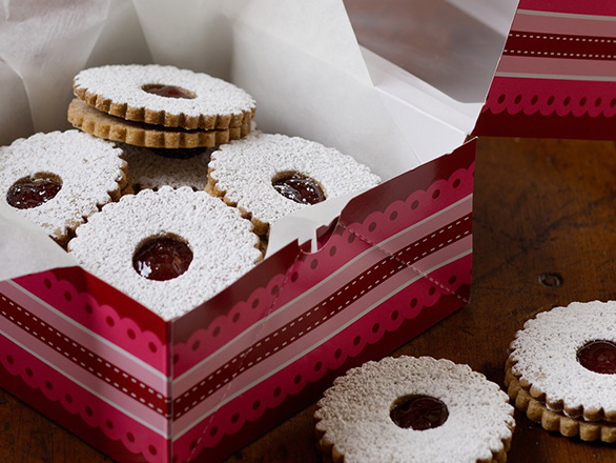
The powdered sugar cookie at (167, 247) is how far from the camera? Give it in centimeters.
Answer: The depth is 50 cm.
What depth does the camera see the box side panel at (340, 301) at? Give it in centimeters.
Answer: Depth: 49 cm.
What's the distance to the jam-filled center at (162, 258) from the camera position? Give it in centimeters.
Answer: The depth is 49 cm.
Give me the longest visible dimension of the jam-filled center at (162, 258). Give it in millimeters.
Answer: Roughly 20 mm at its longest.
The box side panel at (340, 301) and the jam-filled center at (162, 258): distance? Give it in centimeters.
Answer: Looks like 6 cm.
